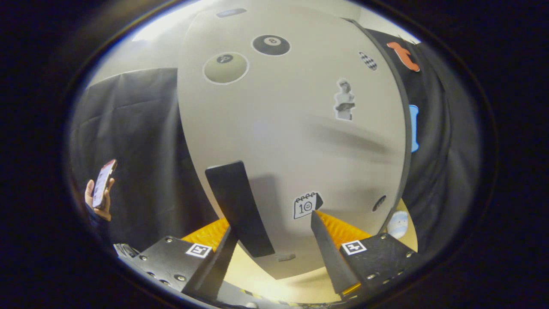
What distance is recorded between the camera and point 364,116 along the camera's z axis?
11.7cm
